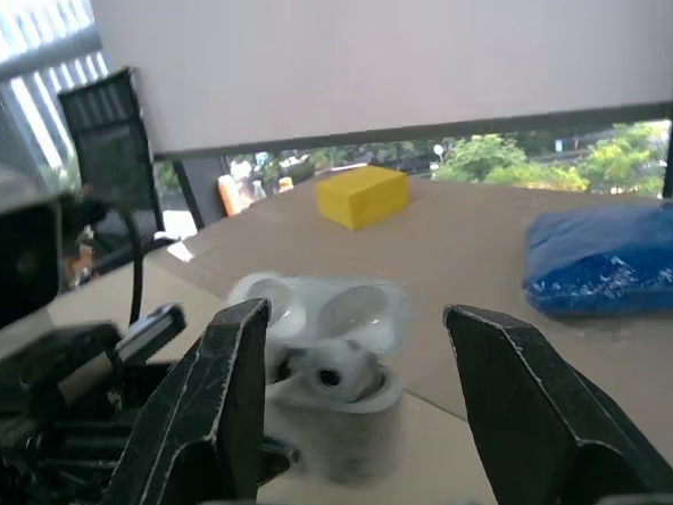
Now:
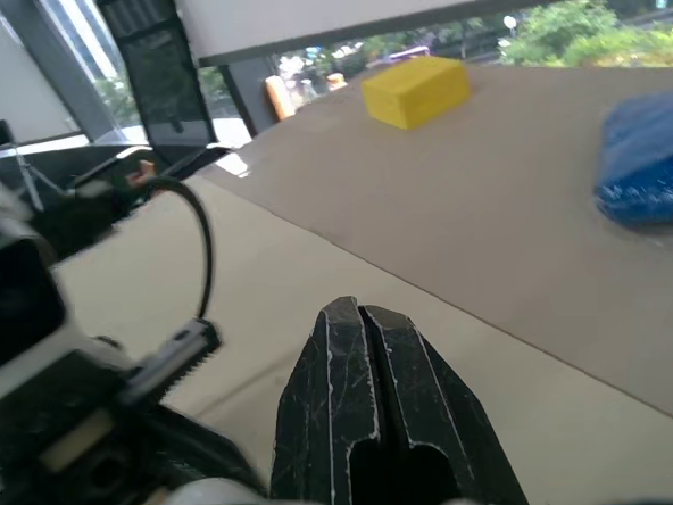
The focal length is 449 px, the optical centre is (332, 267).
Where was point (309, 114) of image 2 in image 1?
[262, 209]
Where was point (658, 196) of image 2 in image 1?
[577, 291]
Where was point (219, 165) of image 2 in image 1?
[169, 251]
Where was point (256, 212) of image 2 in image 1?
[204, 296]
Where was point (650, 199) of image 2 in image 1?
[571, 294]
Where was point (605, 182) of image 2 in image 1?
[531, 278]
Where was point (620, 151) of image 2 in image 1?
[542, 253]
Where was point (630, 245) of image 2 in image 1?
[557, 334]
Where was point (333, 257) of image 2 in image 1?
hidden
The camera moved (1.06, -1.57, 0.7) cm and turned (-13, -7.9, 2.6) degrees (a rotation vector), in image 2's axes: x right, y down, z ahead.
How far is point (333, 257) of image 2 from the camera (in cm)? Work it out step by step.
In image 1: hidden, so can't triangulate
Estimated depth ≈ 38.5 cm
